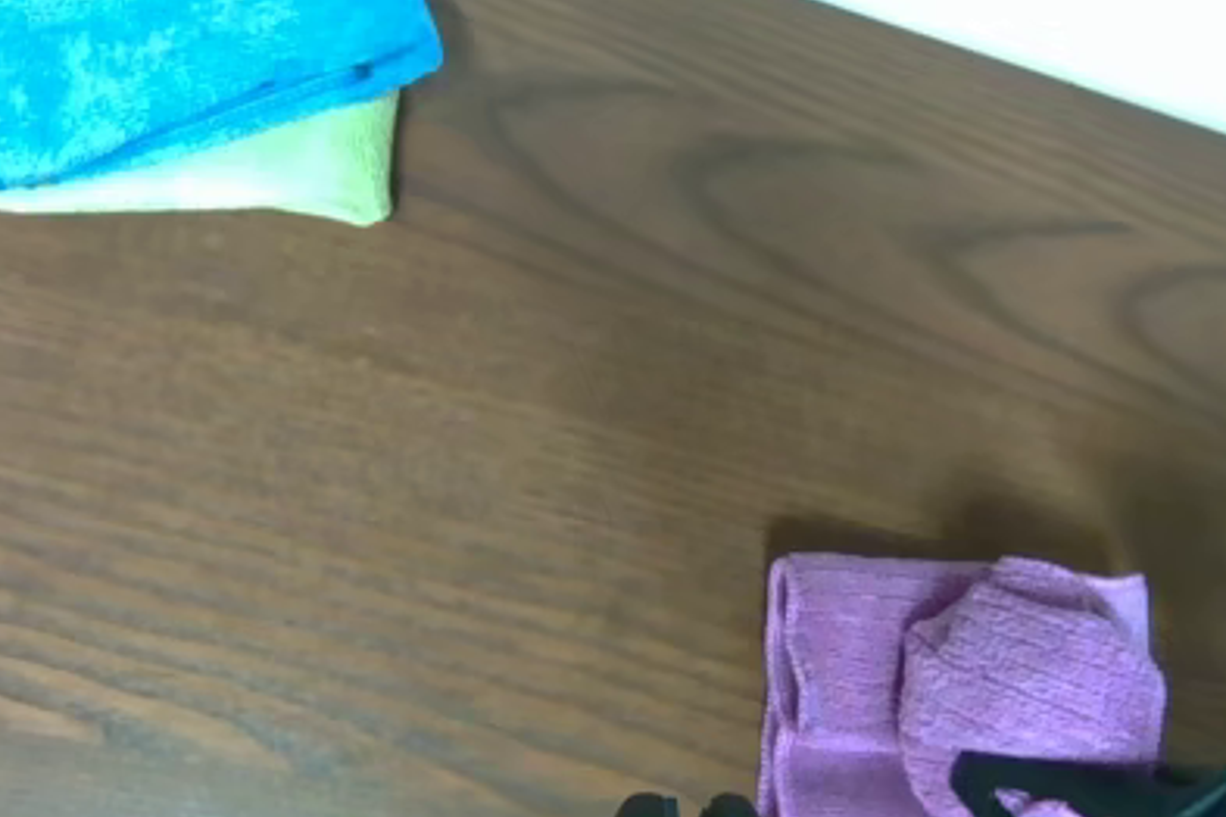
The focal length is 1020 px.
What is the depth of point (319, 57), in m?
0.329
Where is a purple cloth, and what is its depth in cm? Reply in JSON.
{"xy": [934, 656], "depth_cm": 34.2}
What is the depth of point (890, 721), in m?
0.354
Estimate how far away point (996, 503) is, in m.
0.411
